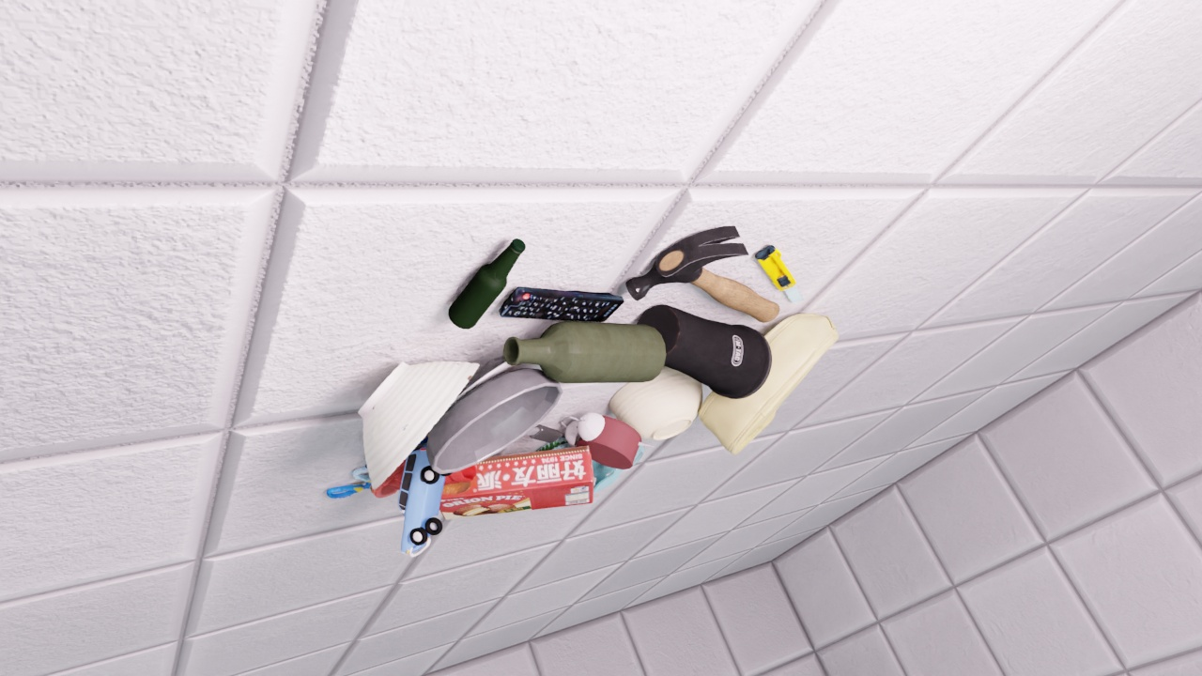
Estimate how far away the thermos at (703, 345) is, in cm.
115.4
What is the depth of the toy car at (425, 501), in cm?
112.5
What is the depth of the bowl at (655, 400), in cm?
132.9
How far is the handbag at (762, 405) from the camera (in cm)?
131.8
